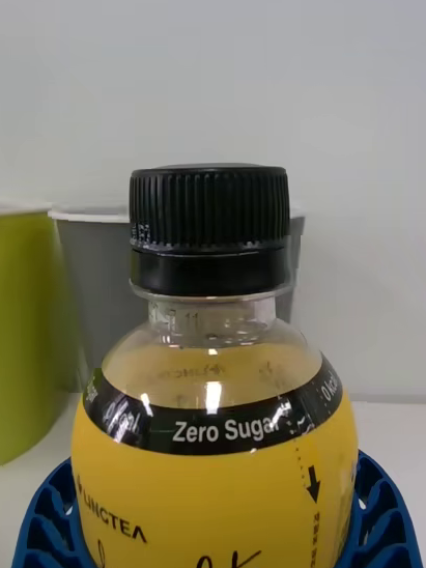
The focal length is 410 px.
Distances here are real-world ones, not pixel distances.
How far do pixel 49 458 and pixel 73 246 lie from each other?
223 millimetres

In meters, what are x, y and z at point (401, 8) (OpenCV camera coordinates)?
(0.165, -0.241, 0.363)

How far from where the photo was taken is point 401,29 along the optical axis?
36.7 cm

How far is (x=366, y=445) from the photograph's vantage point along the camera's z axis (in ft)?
1.30

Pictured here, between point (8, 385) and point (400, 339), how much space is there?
0.41 m

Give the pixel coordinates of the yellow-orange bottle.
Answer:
(213,467)

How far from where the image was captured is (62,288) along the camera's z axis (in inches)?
17.90

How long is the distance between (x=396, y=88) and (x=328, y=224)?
13.7cm

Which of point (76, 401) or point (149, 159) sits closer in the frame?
point (149, 159)

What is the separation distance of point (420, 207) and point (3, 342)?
1.358 feet

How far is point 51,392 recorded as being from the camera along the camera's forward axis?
41.6 centimetres

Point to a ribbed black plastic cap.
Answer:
(209, 206)

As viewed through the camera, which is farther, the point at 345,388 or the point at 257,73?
the point at 345,388

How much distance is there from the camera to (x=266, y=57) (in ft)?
1.26

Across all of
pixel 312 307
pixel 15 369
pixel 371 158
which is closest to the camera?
pixel 15 369

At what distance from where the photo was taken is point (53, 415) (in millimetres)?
428

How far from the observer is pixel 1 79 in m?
0.41

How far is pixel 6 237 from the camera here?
32.6 cm

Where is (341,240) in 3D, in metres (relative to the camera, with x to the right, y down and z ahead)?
(0.135, -0.045, 0.427)
